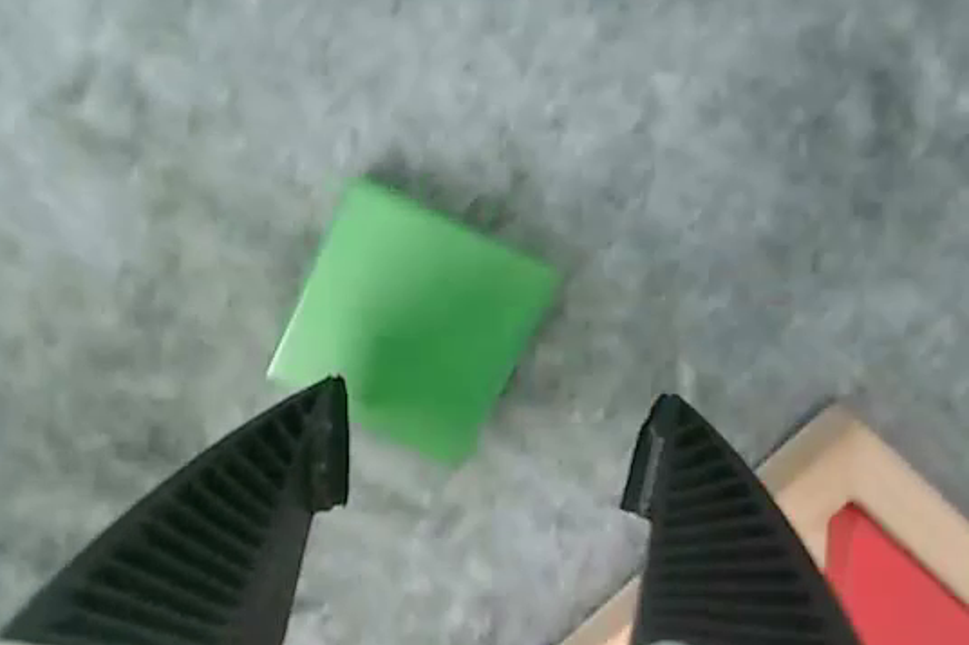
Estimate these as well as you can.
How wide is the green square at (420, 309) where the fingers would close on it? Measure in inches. 1.4
